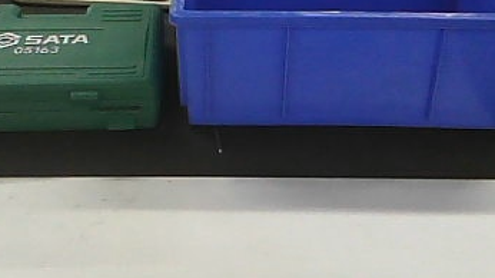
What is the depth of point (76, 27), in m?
1.051
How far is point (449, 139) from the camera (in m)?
0.943
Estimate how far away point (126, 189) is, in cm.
89.6
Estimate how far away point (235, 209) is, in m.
0.865
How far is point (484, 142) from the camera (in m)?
0.928
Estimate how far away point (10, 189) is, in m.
0.901
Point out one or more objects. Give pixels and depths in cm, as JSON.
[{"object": "large blue plastic bin", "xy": [275, 26], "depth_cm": 86.3}]
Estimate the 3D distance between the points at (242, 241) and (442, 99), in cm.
32.6
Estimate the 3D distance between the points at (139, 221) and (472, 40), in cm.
46.8
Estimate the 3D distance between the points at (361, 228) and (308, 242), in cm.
7.2
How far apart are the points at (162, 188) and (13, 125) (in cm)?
21.5
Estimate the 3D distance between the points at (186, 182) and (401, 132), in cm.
29.3
